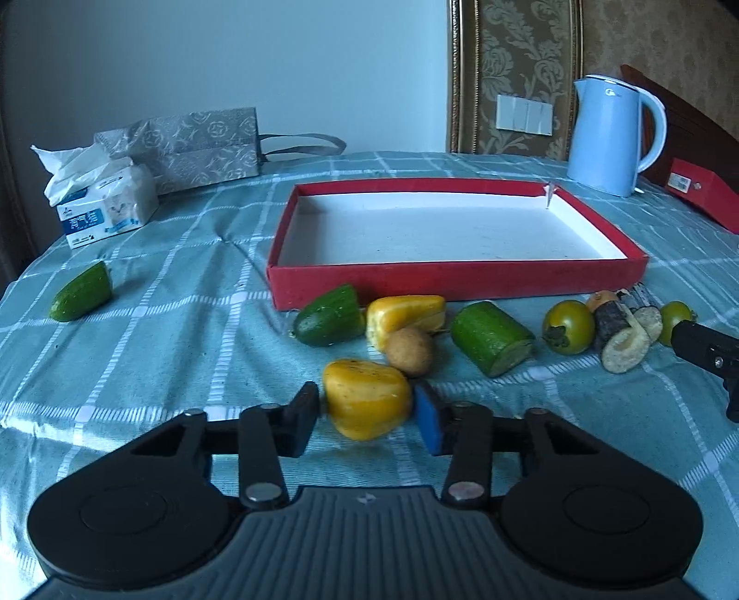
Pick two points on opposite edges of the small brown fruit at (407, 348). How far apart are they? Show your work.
True size ≈ 2.7 cm
Endpoints: (387, 336), (432, 363)
Size in the image = √((432 − 387)² + (363 − 336)²) = 52 px
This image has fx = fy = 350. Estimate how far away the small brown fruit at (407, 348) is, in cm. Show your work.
Distance from the camera = focal length × true size / size in the image = 350 × 2.7 / 52 = 18.2 cm
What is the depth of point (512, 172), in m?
0.543
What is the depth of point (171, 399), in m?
0.164
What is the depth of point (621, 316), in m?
0.167
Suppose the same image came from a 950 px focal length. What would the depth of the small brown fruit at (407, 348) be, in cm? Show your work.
Distance from the camera = focal length × true size / size in the image = 950 × 2.7 / 52 = 49.3 cm
